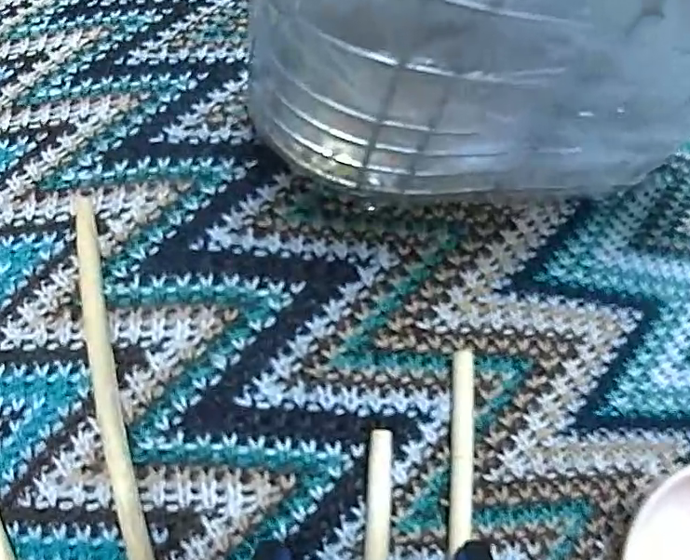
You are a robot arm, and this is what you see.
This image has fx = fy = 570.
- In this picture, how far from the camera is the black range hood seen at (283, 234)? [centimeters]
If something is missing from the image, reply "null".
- null
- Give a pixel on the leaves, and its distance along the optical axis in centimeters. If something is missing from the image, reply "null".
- null
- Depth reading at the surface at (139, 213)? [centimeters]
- Around 14.6 centimeters
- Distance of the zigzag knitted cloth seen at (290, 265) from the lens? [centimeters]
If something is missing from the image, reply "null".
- Around 14.6 centimeters
